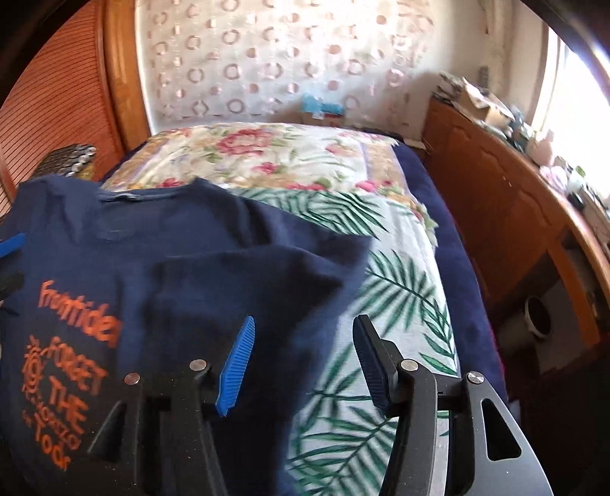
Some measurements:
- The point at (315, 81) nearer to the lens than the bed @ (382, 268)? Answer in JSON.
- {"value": false}
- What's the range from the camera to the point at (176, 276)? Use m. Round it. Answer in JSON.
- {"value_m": 0.17}
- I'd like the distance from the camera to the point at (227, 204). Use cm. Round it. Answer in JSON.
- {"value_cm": 21}
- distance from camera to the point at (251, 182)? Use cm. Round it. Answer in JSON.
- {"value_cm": 70}
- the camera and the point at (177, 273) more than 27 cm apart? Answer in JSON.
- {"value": false}
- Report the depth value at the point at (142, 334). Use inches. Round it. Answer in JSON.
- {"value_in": 5}
